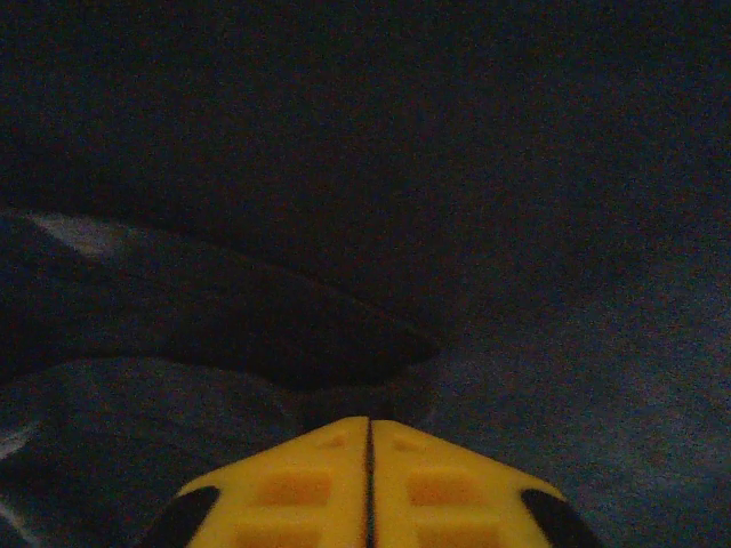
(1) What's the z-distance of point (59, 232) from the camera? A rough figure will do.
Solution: 11 centimetres
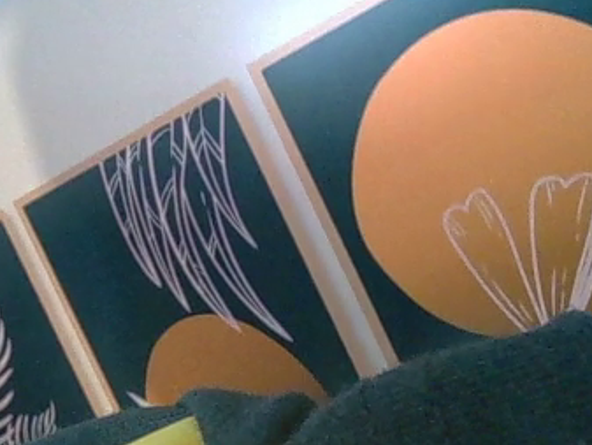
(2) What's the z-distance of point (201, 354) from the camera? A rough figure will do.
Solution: 73 centimetres
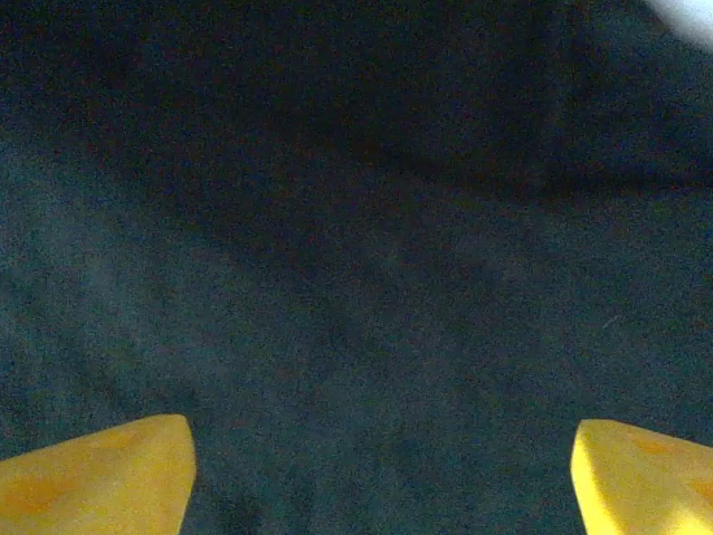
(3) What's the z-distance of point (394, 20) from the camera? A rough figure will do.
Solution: 21 centimetres
